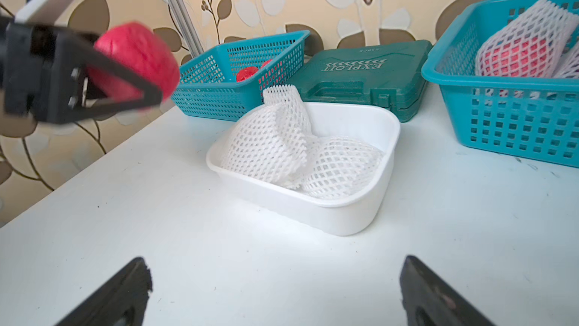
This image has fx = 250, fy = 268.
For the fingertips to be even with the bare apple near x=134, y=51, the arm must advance 7 in.
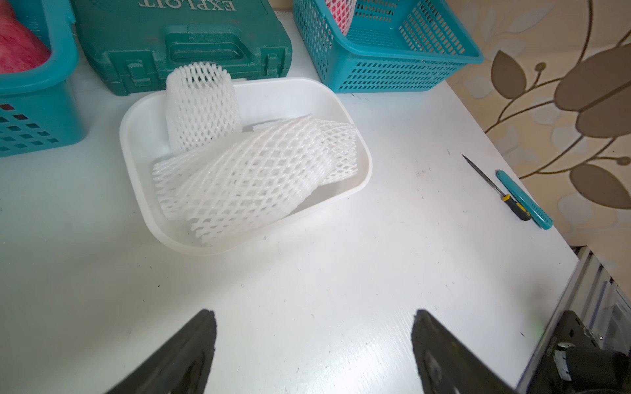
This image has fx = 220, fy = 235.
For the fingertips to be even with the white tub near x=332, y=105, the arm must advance 10 in.
